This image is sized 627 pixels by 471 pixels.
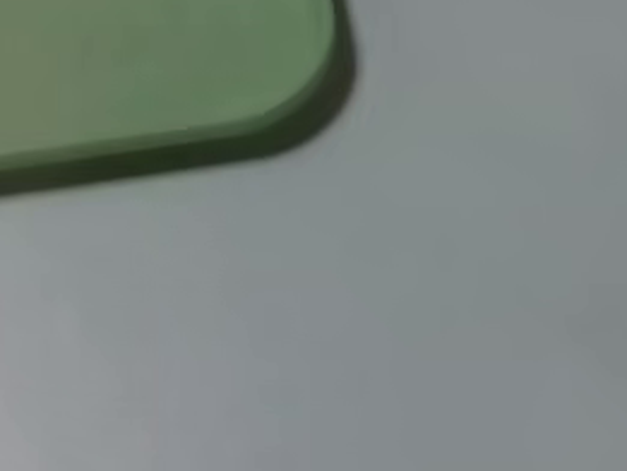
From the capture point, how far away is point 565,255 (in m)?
0.38

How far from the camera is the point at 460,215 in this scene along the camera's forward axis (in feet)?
1.26

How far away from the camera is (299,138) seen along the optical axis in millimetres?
396

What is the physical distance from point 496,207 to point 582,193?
2.4cm

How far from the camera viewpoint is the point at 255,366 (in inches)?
14.41

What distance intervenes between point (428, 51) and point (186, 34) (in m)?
0.07

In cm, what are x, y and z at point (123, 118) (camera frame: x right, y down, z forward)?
(-5.1, -3.1, 39.5)

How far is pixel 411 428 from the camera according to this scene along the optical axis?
1.171ft

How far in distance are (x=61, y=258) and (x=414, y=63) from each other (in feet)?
0.36

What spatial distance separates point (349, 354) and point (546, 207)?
67 mm

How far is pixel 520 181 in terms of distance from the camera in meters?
0.39

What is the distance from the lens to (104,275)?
14.94 inches

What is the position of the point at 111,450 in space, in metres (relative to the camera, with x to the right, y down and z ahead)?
(-0.048, 0.051, 0.358)

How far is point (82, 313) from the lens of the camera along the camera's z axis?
1.230ft

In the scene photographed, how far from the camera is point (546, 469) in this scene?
1.152ft

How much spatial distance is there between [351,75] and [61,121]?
7.9 centimetres

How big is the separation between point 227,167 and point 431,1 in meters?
0.08

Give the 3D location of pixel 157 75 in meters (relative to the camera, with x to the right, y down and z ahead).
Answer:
(-0.043, -0.044, 0.401)
